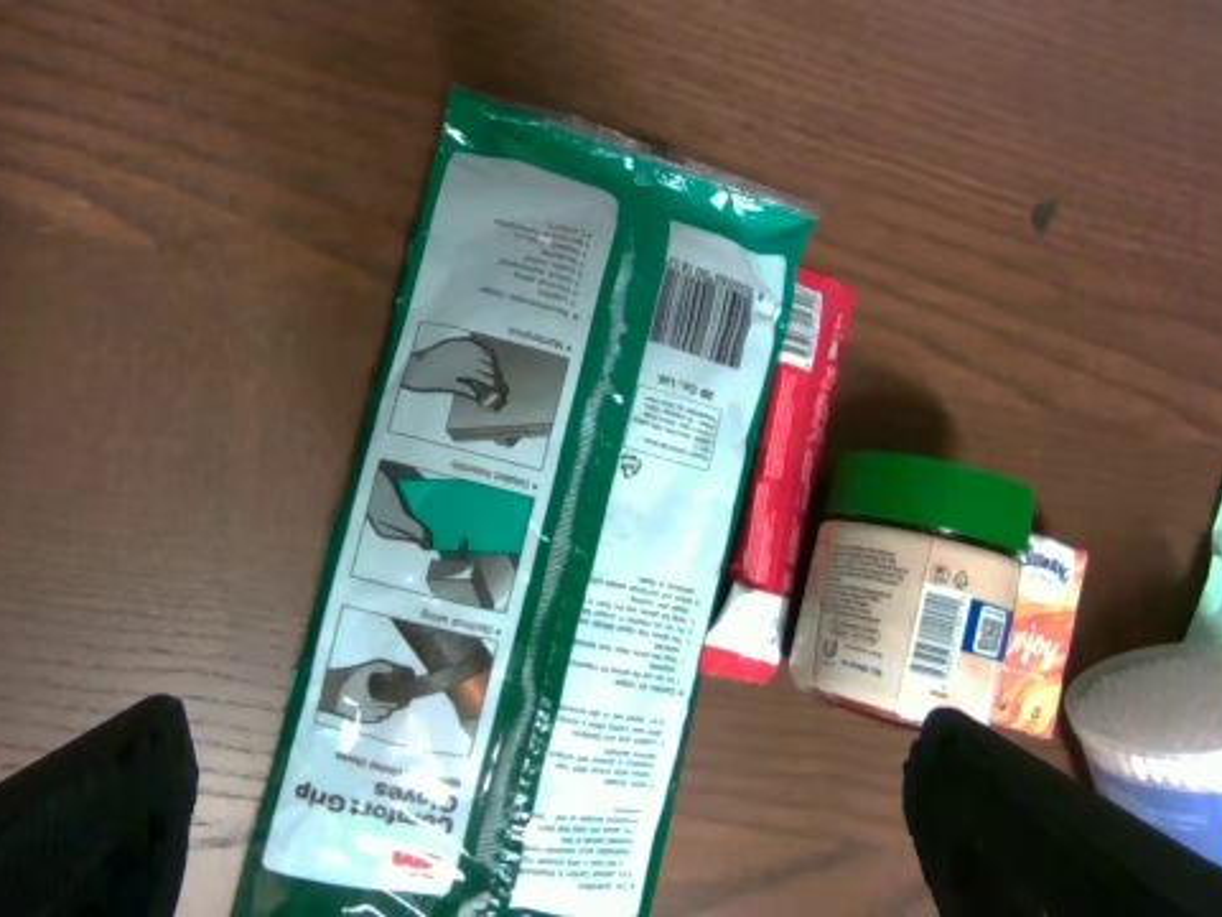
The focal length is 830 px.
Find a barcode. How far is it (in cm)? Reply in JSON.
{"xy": [703, 301], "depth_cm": 29.0}
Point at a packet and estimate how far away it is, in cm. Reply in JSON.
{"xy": [495, 691], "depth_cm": 26.5}
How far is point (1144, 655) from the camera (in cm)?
34.1
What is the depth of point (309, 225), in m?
0.273
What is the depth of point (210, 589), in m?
0.262
